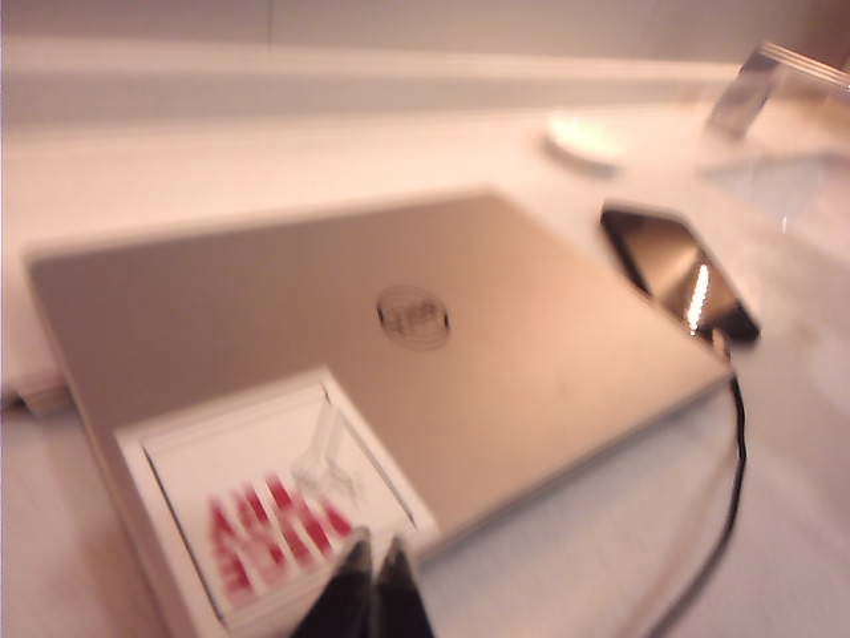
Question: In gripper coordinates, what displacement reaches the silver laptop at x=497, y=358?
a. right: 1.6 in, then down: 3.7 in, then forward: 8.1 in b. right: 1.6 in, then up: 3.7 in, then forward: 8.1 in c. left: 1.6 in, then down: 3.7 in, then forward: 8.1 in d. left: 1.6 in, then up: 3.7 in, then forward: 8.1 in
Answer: a.

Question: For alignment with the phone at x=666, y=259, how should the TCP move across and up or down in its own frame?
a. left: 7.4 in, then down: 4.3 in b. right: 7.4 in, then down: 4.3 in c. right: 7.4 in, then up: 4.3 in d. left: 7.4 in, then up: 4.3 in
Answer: b.

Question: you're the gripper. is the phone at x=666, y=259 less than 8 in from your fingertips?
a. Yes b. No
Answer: b.

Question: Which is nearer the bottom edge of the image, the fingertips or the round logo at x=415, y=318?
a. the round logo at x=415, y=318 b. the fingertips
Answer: b.

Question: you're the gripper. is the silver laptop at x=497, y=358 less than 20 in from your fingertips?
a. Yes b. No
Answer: a.

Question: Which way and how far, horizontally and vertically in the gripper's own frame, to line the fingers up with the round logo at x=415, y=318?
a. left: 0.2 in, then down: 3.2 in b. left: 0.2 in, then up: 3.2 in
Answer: a.

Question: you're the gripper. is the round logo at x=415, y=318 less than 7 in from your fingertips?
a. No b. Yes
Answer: a.

